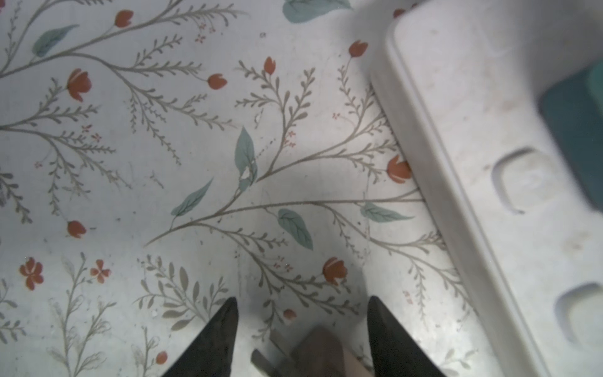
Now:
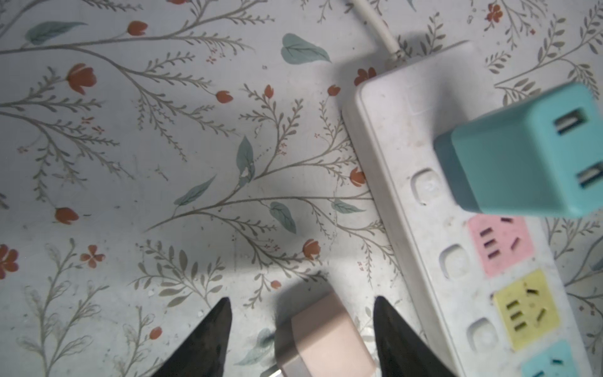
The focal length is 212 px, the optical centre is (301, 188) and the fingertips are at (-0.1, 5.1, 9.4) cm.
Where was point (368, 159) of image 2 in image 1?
[413, 142]
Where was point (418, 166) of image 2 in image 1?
[507, 146]
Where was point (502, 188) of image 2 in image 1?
out of view
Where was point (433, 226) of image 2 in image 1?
[541, 250]
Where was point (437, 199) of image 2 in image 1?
[549, 201]
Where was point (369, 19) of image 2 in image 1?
out of view
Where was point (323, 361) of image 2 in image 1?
out of view
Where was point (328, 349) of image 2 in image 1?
out of view
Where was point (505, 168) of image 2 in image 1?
out of view
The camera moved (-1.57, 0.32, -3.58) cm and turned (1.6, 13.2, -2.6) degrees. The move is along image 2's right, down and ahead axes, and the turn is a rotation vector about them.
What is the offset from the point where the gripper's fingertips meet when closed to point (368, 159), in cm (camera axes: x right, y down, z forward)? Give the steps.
In image 1: (413, 142)
Lens distortion: small
Without the rotation = (413, 142) rotated by (-1.6, -13.2, 2.6) degrees = (358, 155)
Disparity in x = 358 - 368 = -10 px
Pixels from centre = 358 - 301 = 57 px
Depth = (focal length * move right - pixels from centre * move ahead) / disparity = (212 * (-1.57) - 57 * (-3.58)) / (-10) = (-332.84 - (-204.06)) / (-10) = -128.78 / (-10) = 12.9 cm
Right of the camera: about 4.0 cm
Down from the camera: about -1.6 cm
From the fingertips = (right, down, depth) - fingertips = (4.0, -1.6, 12.9) - (-0.1, 5.1, 9.4) = (4.1, -6.7, 3.5) cm
Between the fingers? no
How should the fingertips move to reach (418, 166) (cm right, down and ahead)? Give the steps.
In image 1: (507, 146)
Lens distortion: small
Without the rotation = (507, 146) rotated by (-1.6, -13.2, 2.6) degrees = (429, 165)
Disparity in x = 429 - 418 = 11 px
Pixels from centre = 429 - 301 = 128 px
Depth = (focal length * move right - pixels from centre * move ahead) / disparity = (212 * (-1.57) - 128 * (-3.58)) / 11 = (-332.84 - (-458.24)) / 11 = 125.4 / 11 = 11.4 cm
Right of the camera = (x - centre x) * depth / focal length = (418 - 301) * 11.4 / 212 = 6.3 cm
Down from the camera = (y - centre y) * depth / focal length = (166 - 188) * 11.4 / 212 = -1.2 cm
From the fingertips = (right, down, depth) - fingertips = (6.3, -1.2, 11.4) - (-0.1, 5.1, 9.4) = (6.4, -6.3, 2.0) cm
Between the fingers? no
